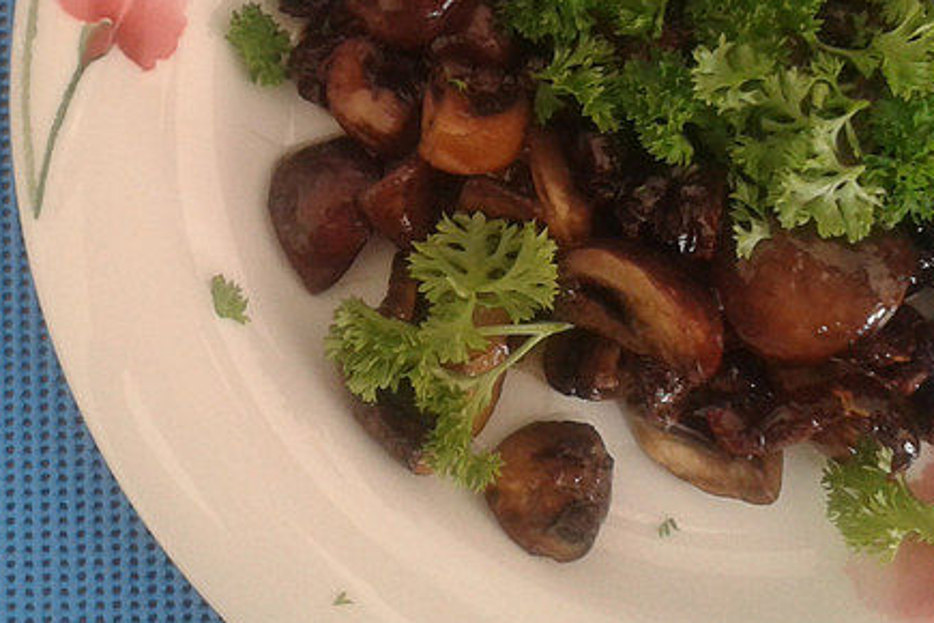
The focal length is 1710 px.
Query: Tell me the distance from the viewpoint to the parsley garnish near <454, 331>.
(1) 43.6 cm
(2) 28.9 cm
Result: 2
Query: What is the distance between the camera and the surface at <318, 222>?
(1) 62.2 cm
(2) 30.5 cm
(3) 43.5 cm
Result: 2
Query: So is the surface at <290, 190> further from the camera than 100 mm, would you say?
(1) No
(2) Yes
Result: 2
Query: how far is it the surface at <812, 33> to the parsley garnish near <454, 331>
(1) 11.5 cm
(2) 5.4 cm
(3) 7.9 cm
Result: 3
